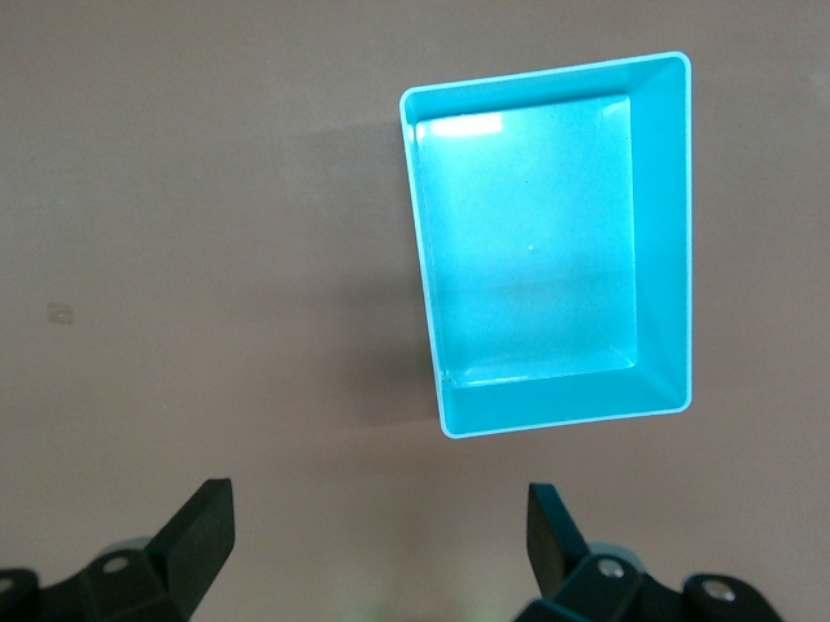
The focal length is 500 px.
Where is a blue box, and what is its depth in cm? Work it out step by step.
Pixel: (551, 175)
Edge pixels: (421, 261), (690, 230)
Span in the image = sqrt((690 - 421)^2 + (261 - 230)^2) = 271 px
True span ≈ 25.5 cm
Depth = focal length * true span / span in the image = 500 * 25.5 / 271 = 47.0 cm
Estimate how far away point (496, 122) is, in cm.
50.6
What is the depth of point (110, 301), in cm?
55.8
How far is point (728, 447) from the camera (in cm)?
59.6
